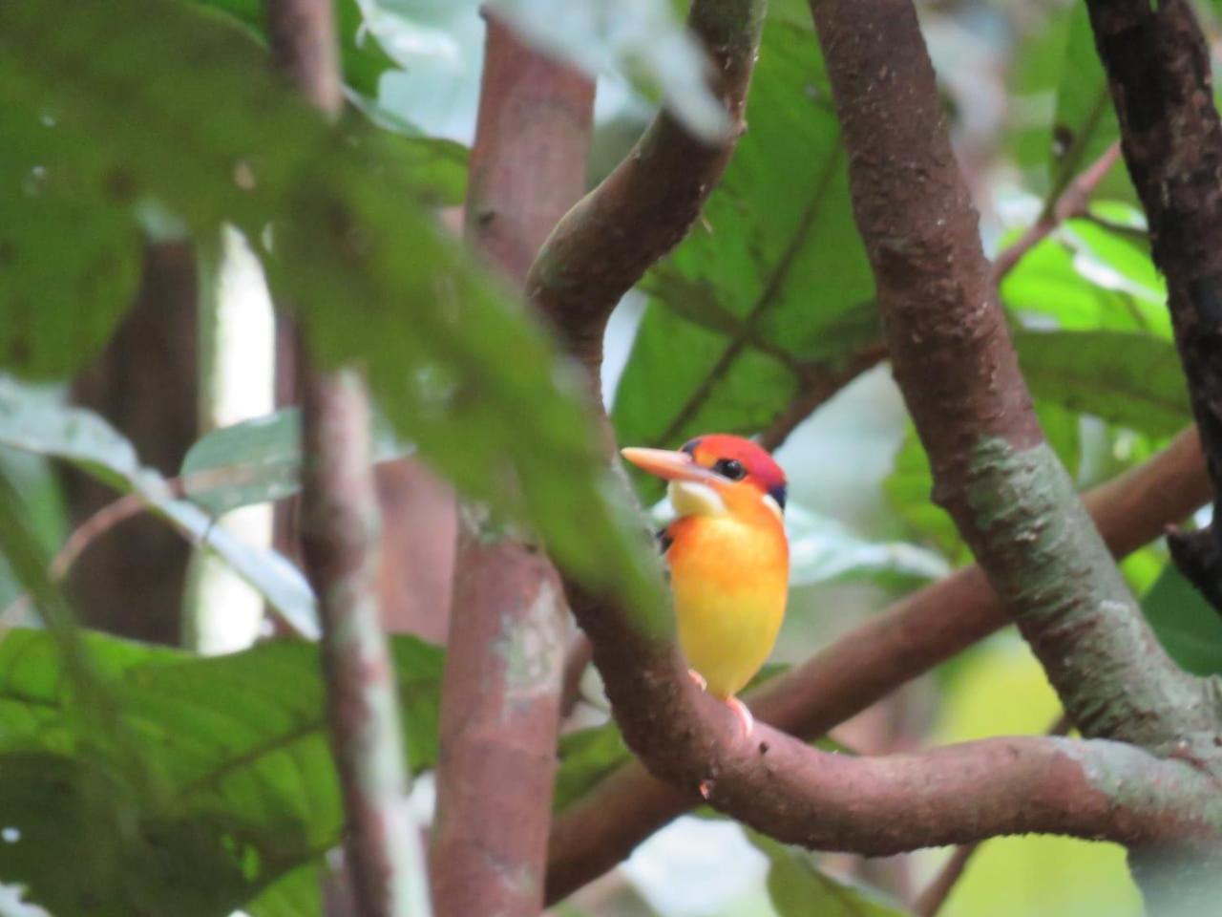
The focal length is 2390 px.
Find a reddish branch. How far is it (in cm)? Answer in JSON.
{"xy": [871, 665], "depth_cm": 82.7}
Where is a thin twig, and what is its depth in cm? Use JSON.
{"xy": [1057, 213], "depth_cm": 90.8}
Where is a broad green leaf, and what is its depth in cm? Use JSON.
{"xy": [756, 269], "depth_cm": 91.3}
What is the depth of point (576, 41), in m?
0.428
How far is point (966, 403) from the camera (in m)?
0.737
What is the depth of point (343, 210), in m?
0.405
